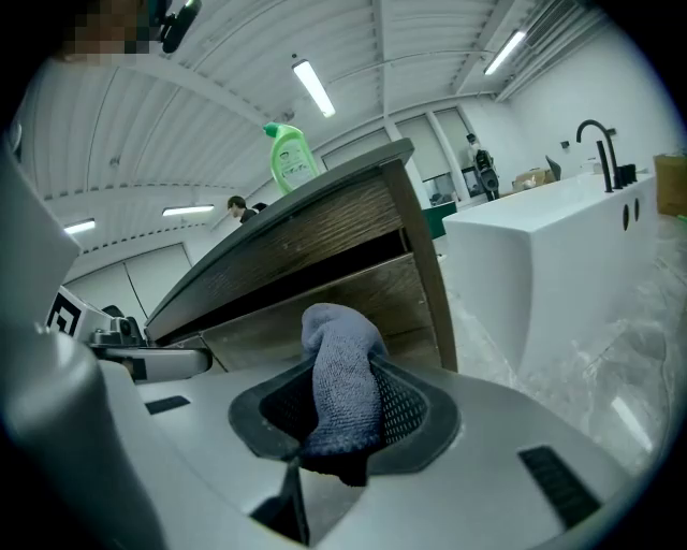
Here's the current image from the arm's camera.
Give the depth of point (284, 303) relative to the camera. About 0.17 metres
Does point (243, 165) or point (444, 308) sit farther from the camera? Point (243, 165)
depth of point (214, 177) About 2.42 metres
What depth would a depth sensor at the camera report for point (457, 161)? About 2.62 metres
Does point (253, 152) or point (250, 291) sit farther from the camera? Point (253, 152)
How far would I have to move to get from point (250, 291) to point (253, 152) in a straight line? About 3.63 metres
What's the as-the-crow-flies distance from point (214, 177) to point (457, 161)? About 5.02 metres
